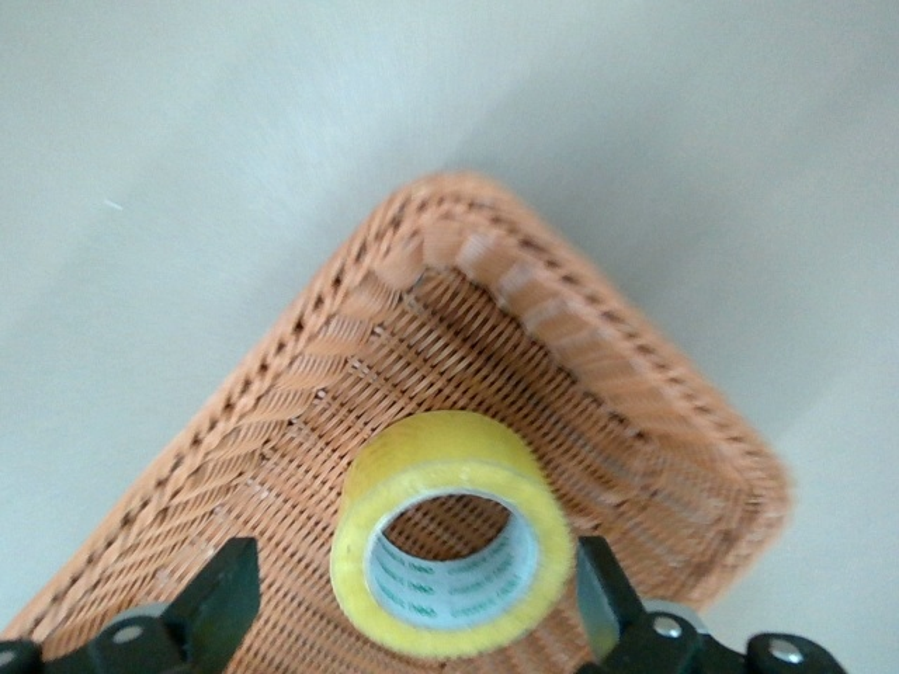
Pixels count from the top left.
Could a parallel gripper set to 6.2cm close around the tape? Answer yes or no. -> No
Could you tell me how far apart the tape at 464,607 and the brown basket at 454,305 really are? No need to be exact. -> Best guess: 15cm.
